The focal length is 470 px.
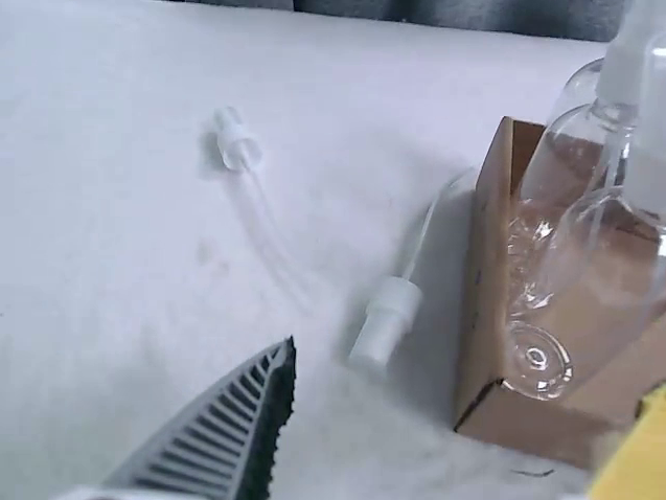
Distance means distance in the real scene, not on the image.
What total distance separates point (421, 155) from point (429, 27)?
0.558 feet

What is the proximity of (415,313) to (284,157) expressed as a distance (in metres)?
0.133

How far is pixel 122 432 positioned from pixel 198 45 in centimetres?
28.5

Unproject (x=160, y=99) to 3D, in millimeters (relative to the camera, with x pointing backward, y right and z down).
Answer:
(-313, -114, -99)

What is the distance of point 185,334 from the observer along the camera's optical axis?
8.43 inches

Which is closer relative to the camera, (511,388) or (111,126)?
(511,388)

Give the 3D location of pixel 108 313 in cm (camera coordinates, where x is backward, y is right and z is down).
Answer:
(-21.7, -10.3, 2.9)

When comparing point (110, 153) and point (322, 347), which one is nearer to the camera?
point (322, 347)

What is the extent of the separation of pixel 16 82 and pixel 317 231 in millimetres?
233

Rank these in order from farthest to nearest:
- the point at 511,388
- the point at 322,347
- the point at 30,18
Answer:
the point at 30,18, the point at 322,347, the point at 511,388

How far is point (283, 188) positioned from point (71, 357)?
0.452 feet

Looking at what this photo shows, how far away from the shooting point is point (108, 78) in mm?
324

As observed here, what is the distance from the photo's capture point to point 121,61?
0.338 metres

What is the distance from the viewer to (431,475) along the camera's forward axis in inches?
7.34

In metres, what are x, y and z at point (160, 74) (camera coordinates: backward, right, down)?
(-0.330, -0.120, -0.122)

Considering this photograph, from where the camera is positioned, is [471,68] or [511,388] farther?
[471,68]

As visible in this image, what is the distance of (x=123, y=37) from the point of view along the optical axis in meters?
0.357

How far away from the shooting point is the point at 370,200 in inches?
10.93

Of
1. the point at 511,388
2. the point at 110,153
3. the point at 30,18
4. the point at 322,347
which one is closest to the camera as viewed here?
the point at 511,388

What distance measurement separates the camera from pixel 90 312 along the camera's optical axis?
0.709 feet

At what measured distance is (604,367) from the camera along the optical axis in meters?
0.221

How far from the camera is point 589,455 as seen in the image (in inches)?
7.22

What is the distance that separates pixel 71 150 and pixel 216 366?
165 millimetres
